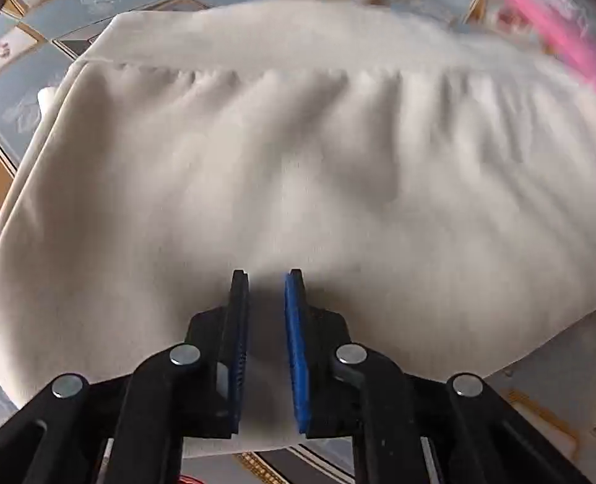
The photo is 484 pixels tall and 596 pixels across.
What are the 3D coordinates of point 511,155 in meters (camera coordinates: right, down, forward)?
(0.132, -0.049, 0.203)

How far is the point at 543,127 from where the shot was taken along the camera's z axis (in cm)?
23.4

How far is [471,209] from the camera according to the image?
172mm

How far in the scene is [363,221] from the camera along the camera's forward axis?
0.490 ft

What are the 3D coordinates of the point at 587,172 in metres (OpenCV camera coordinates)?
(0.226, -0.043, 0.229)

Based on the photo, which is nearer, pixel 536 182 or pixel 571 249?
pixel 571 249

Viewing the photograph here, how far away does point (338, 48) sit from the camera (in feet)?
0.69

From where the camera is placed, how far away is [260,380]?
0.12m

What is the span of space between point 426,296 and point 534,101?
209 mm

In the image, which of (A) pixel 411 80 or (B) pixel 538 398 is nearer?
(B) pixel 538 398

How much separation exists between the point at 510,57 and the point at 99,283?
38.7cm

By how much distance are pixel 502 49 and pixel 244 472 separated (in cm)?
40.0

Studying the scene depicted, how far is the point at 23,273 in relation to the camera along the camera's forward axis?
0.338 feet

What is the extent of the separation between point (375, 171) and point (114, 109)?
0.12 metres

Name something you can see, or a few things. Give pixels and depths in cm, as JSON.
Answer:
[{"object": "large cream garment", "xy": [275, 167], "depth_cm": 15.0}, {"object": "table", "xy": [13, 86], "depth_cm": 17.2}]

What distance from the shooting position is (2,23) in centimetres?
21.6

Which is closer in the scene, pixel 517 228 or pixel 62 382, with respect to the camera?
pixel 62 382

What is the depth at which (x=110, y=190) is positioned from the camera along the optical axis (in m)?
0.13
